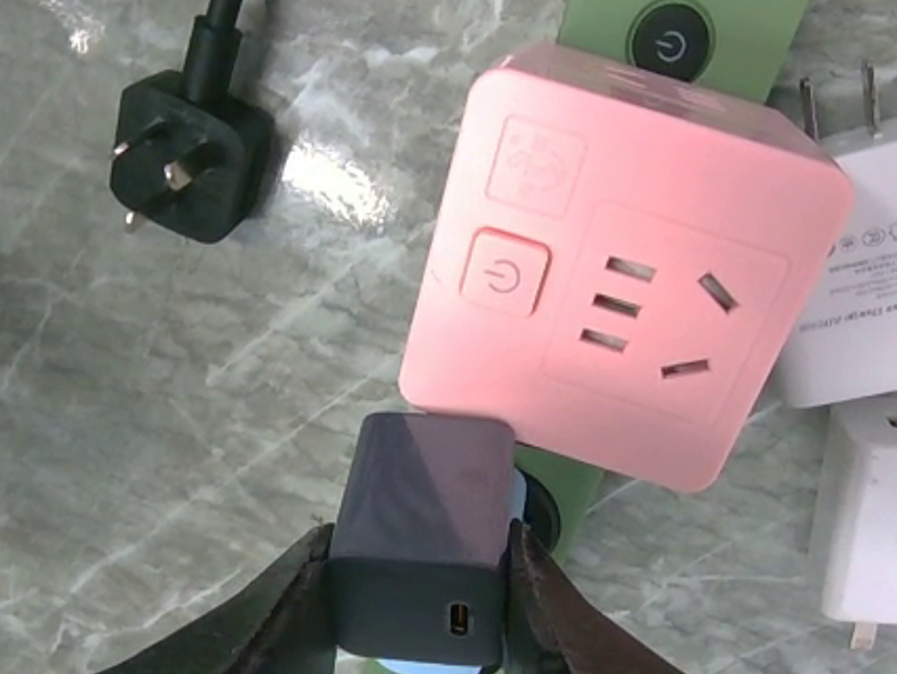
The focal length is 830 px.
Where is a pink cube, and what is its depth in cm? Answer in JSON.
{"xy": [624, 289], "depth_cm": 13.1}
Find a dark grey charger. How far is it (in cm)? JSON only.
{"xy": [424, 542], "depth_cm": 12.7}
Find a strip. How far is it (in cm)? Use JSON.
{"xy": [698, 5], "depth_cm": 16.4}
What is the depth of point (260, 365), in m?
0.25
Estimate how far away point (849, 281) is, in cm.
18.6
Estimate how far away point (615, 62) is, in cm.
17.0
